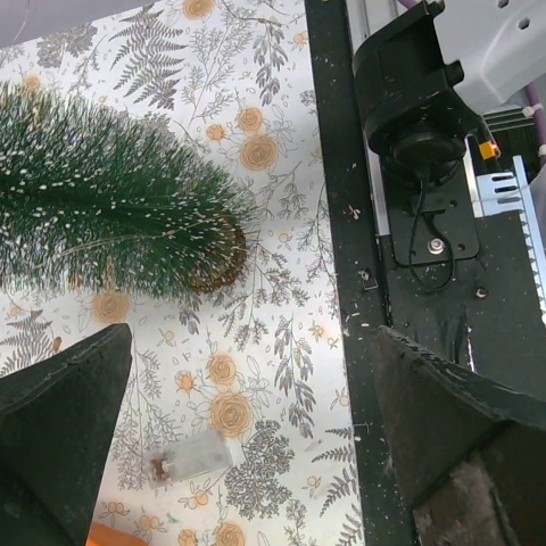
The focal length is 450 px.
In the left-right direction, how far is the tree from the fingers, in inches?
left: 4.1 in
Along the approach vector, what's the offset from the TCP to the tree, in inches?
3.0 in
